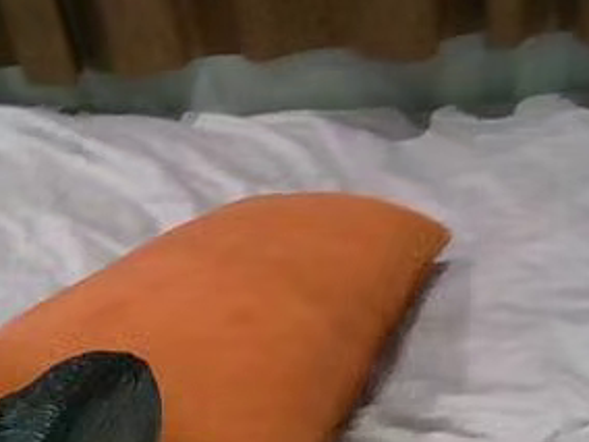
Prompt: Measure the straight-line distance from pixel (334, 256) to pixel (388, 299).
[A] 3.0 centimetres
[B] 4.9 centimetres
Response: [B] 4.9 centimetres

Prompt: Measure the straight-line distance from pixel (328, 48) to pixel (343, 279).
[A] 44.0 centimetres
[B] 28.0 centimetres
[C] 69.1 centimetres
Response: [C] 69.1 centimetres

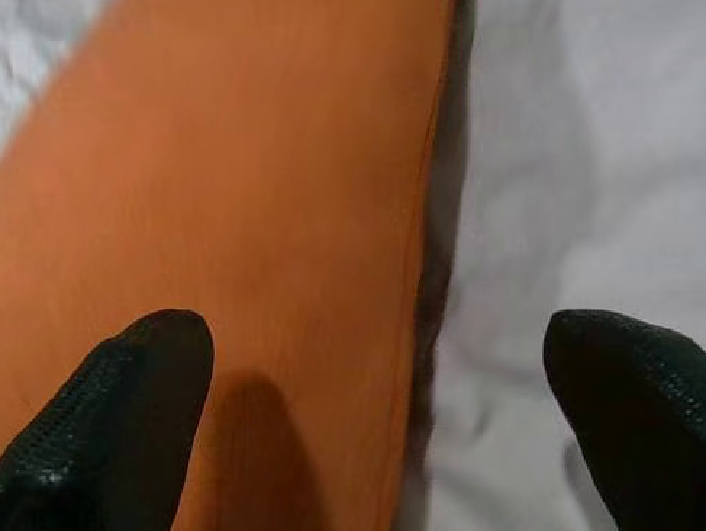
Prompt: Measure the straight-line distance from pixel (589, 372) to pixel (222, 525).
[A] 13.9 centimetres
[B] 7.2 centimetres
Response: [B] 7.2 centimetres

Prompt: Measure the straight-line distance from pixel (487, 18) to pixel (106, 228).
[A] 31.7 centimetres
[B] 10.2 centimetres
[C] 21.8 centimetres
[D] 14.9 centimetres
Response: [C] 21.8 centimetres

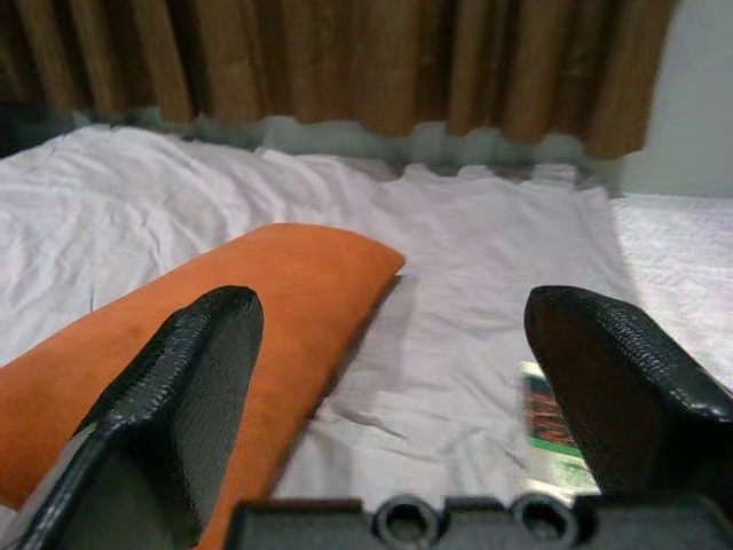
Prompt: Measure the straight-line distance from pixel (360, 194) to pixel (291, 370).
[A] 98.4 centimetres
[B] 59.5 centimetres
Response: [B] 59.5 centimetres

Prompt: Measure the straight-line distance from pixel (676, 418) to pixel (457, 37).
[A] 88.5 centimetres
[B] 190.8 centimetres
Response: [A] 88.5 centimetres

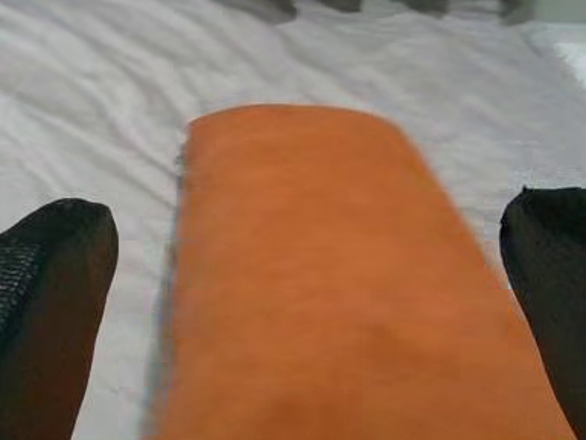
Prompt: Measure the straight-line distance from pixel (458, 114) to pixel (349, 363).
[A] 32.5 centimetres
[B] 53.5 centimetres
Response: [B] 53.5 centimetres

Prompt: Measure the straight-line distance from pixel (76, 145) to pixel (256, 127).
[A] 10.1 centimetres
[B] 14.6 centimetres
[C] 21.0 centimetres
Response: [C] 21.0 centimetres

